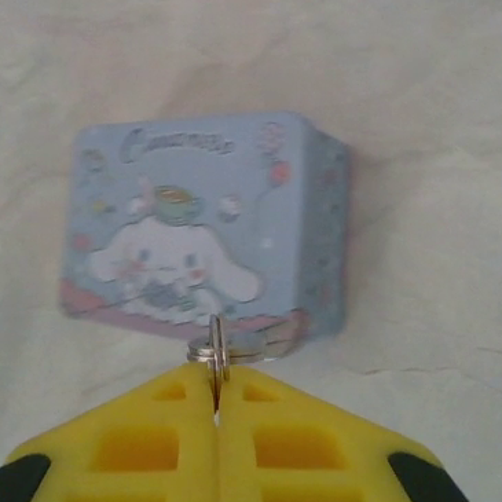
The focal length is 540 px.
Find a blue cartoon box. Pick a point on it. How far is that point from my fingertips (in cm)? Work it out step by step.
Where the fingertips would meet: at (216, 395), depth ~ 9.3 cm
Blue cartoon box: at (206, 216), depth ~ 30.4 cm
Forward = object depth - fingertip depth = 30.4 - 9.3 = 21.1 cm
Right of the fingertips ~ -0.2 cm
Down from the fingertips ~ -2.1 cm
Total distance = sqrt(forward**2 + right**2 + down**2) = sqrt(21.1**2 + (-0.2)**2 + (-2.1)**2) = 21.2 cm
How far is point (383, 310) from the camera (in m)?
0.317
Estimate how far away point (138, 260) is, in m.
0.330
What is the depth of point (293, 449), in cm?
7.2
